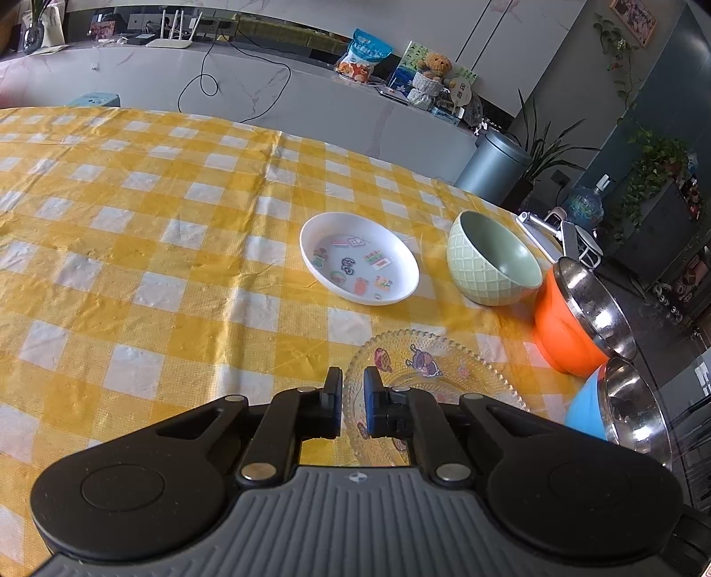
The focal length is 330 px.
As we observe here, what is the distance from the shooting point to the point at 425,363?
0.191 metres

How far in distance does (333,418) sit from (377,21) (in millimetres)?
1588

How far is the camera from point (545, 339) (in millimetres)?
258

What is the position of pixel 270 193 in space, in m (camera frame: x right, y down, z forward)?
(-0.075, -0.090, 0.273)

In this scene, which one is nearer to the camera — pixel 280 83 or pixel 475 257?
pixel 475 257

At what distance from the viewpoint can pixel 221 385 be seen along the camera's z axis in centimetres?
15.2

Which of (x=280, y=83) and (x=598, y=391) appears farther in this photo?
(x=280, y=83)

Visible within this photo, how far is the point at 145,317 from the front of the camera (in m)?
0.157

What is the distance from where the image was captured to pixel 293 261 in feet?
0.752

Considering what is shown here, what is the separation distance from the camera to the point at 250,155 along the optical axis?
298 mm

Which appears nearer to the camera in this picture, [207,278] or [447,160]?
[207,278]

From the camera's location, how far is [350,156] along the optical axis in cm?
38.5

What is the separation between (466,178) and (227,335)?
4.720 ft

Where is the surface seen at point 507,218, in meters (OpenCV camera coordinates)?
(0.235, -0.121, 0.469)

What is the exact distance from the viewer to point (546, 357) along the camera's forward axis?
269 mm

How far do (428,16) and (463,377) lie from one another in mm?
1586

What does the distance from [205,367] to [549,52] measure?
6.481ft

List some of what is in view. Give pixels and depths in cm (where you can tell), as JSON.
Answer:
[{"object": "clear glass plate", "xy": [427, 364]}, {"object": "white plate", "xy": [360, 258], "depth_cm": 25.5}, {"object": "grey bin", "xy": [493, 164], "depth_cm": 124.4}, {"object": "green bowl", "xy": [493, 262]}, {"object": "orange steel-lined bowl", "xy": [565, 329], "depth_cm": 23.1}, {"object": "blue steel-lined bowl", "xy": [582, 409], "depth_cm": 17.7}]
